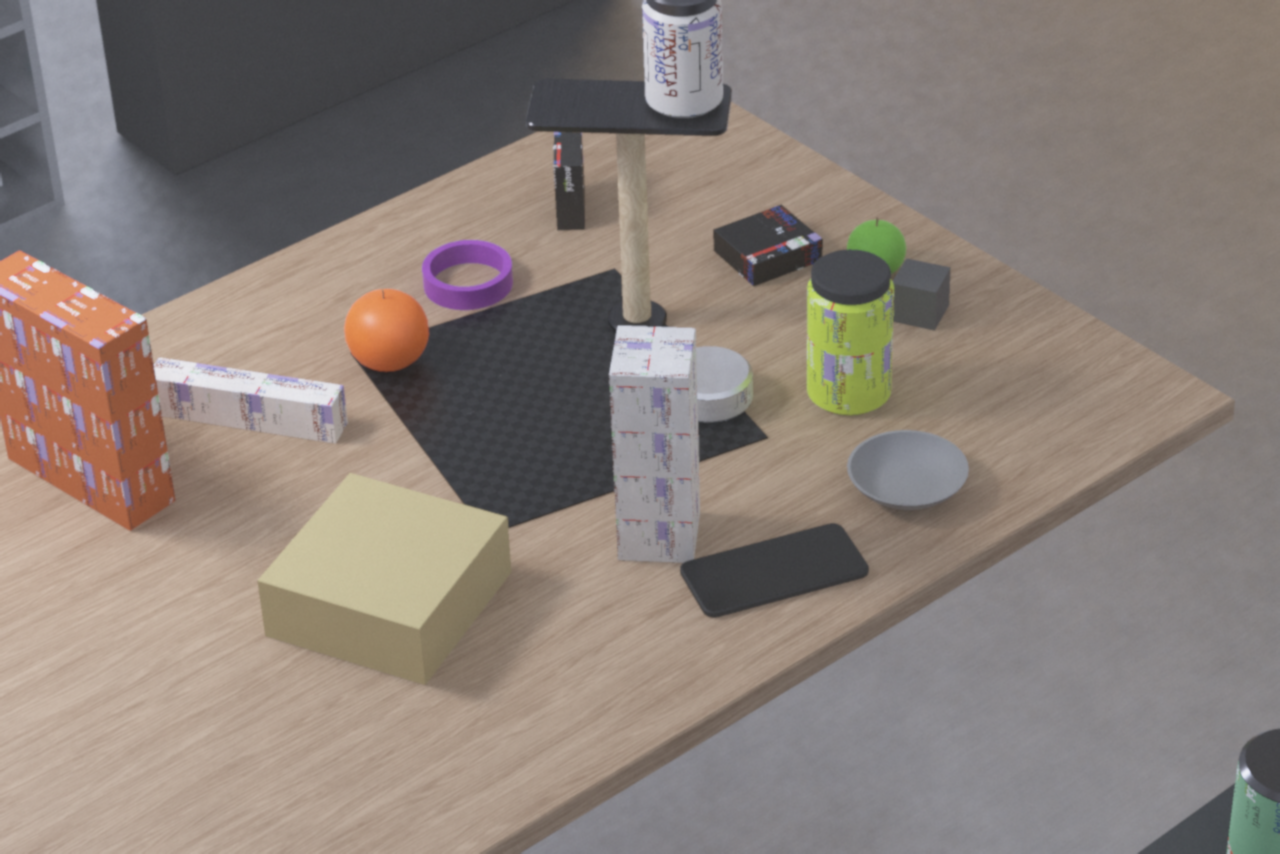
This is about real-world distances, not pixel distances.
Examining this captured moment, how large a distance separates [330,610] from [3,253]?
1901 millimetres

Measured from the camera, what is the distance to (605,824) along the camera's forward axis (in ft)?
11.30

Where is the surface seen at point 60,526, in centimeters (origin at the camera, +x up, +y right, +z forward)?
(-9.3, -54.1, 284.1)

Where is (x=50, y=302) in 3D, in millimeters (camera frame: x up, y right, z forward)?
(113, -534, 2759)

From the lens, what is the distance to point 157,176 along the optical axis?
4.54 m

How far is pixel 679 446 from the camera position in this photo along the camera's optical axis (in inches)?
105.88

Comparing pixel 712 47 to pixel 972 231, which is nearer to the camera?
pixel 712 47

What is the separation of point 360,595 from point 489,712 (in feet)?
0.50

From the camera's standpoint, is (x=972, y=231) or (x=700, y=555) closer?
(x=700, y=555)

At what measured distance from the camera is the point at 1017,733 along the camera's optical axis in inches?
139.38

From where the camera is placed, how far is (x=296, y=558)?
269.1 centimetres

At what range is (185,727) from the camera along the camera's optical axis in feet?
8.60

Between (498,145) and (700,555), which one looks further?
(498,145)

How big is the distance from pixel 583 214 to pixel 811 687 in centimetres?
72.8

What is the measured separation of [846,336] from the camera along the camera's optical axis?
2.87 m

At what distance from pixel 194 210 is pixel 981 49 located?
49.27 inches

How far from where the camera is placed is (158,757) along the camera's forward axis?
2.59m
